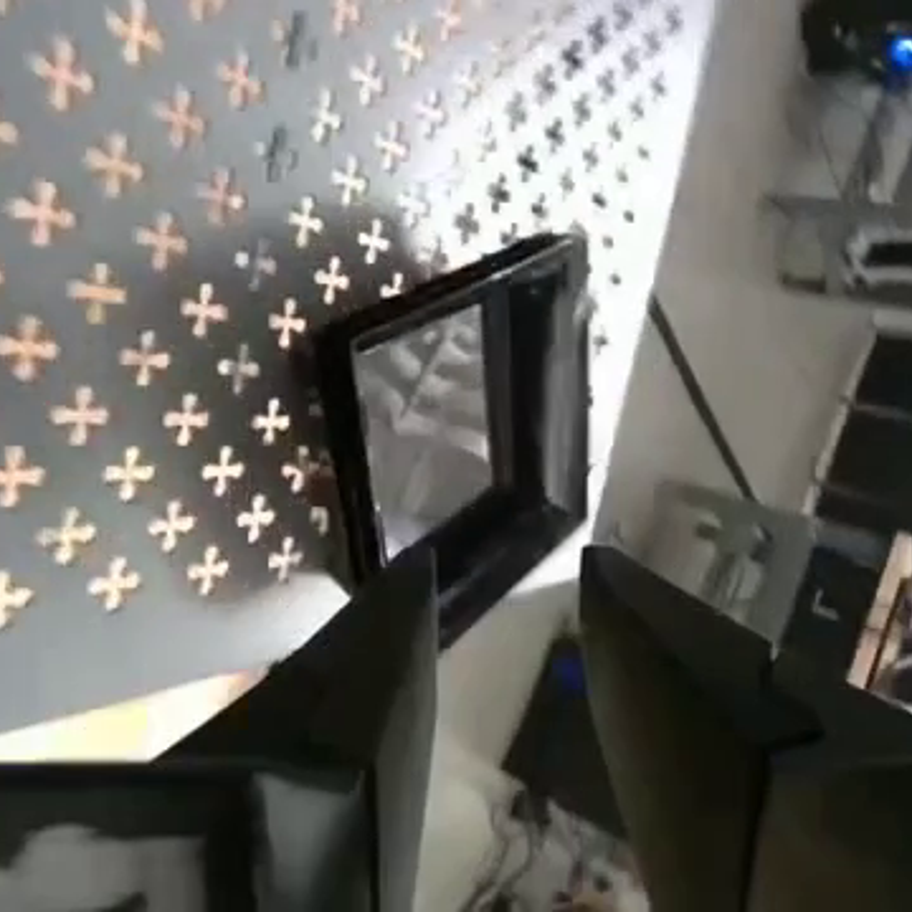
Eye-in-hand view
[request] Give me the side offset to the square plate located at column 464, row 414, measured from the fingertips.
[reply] About 7 millimeters left.
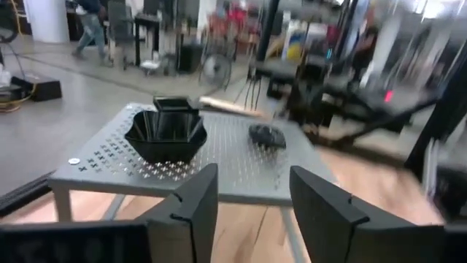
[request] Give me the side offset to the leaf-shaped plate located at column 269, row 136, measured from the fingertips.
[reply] About 45 millimeters right.
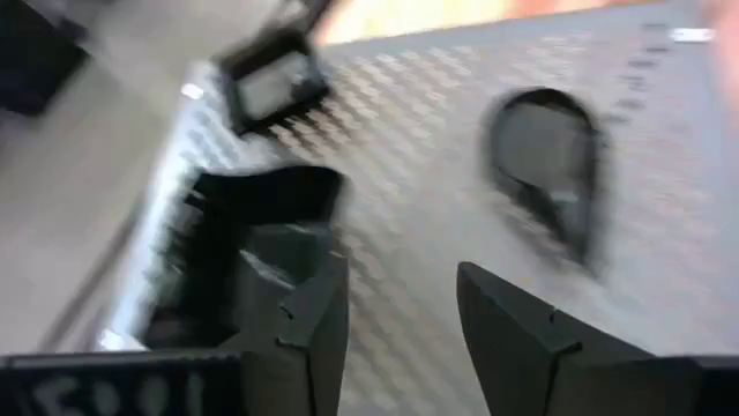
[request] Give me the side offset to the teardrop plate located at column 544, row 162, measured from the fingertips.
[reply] About 66 millimeters right.
